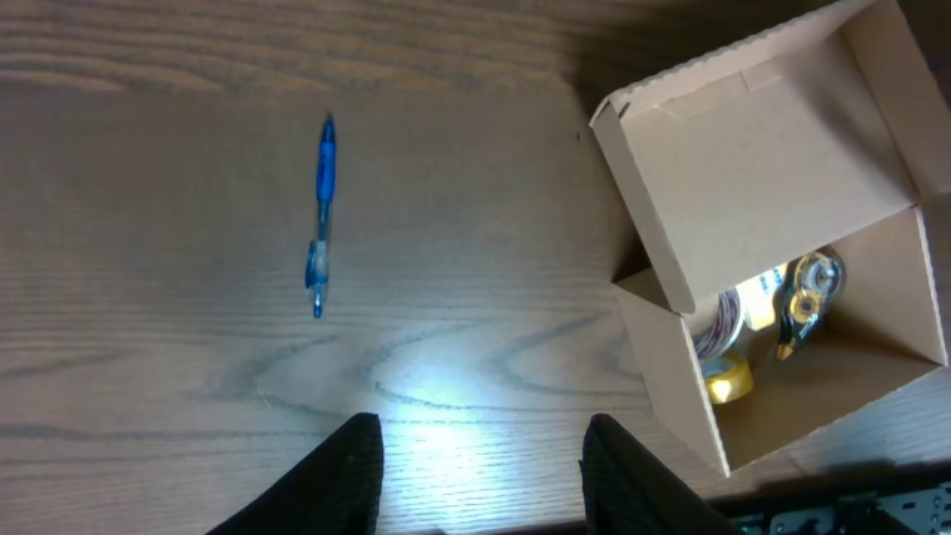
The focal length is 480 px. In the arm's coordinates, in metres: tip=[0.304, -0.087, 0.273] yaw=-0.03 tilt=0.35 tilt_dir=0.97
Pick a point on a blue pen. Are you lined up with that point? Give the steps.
Blue pen: pixel (318, 272)
Where the gripper would land: (404, 253)
Offset right in the image ≈ -0.063 m
Offset up in the image ≈ -0.013 m
Image right, in the arm's axes = (cos(yaw), sin(yaw)) = (cos(-0.03), sin(-0.03)) = (1.000, -0.030)
Image up, in the arm's axes = (-sin(yaw), cos(yaw)) = (0.030, 1.000)
Move = offset right · image right + offset up · image up = -0.063 · (1.000, -0.030) + (-0.013) · (0.030, 1.000) = (-0.063, -0.011) m
New position = tip + move = (0.304, -0.087) + (-0.063, -0.011) = (0.241, -0.098) m
Length of the move = √((-0.063)² + (-0.011)²) = 0.064 m
Lined up (within 0.02 m)? 0.064 ≥ 0.02, so no
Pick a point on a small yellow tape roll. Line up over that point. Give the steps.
Small yellow tape roll: pixel (731, 384)
Where the gripper would land: (404, 253)
Offset right in the image ≈ 0.257 m
Offset up in the image ≈ -0.103 m
Image right, in the arm's axes = (cos(yaw), sin(yaw)) = (cos(-0.03), sin(-0.03)) = (1.000, -0.030)
Image up, in the arm's axes = (-sin(yaw), cos(yaw)) = (0.030, 1.000)
Move = offset right · image right + offset up · image up = 0.257 · (1.000, -0.030) + (-0.103) · (0.030, 1.000) = (0.254, -0.111) m
New position = tip + move = (0.304, -0.087) + (0.254, -0.111) = (0.558, -0.198) m
Length of the move = √(0.254² + (-0.111)²) = 0.277 m
Lined up to begin with (within 0.02 m)? 0.277 ≥ 0.02, so no
